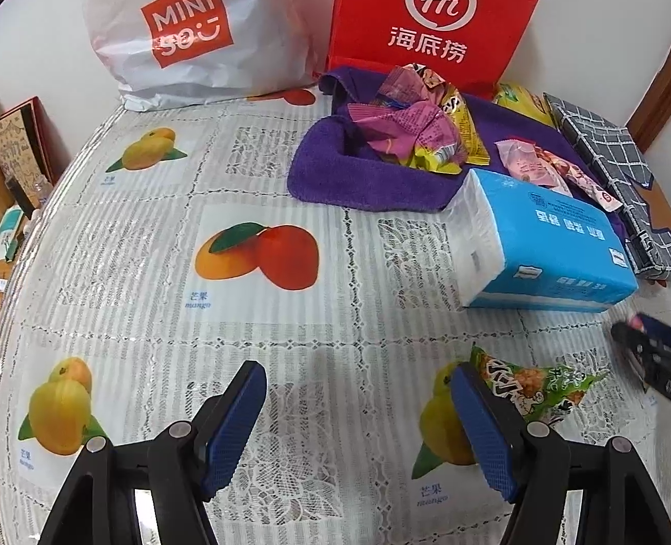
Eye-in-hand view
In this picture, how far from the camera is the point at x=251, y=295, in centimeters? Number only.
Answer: 18.6
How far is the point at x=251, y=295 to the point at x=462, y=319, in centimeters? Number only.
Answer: 13.5
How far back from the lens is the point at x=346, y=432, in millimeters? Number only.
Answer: 146
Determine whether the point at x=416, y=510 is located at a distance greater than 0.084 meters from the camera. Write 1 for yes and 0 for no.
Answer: 1
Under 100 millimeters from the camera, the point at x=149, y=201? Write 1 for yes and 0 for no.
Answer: 0
